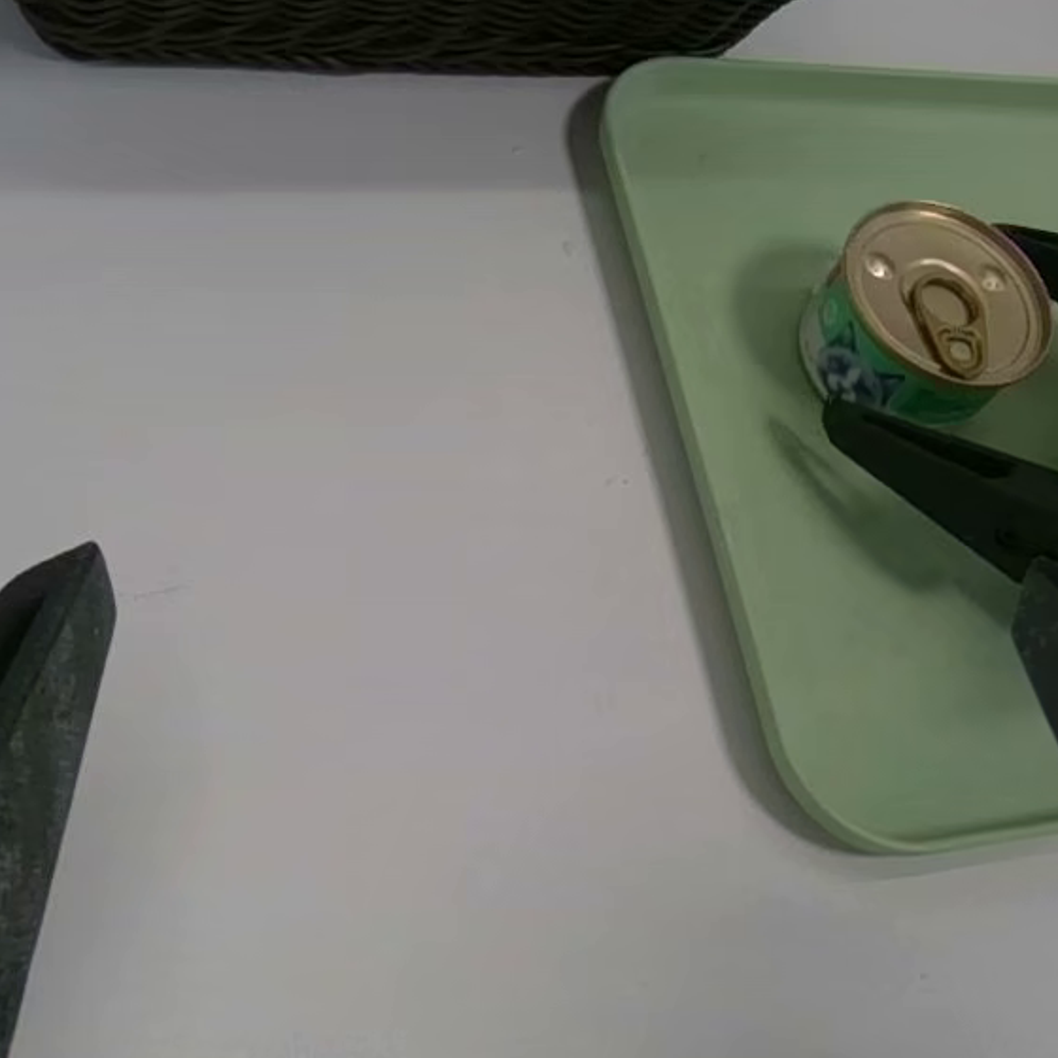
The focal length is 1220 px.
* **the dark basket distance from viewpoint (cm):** 34.6
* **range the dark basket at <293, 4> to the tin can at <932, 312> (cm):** 20.2
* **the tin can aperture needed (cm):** 6.9
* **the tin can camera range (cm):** 34.5
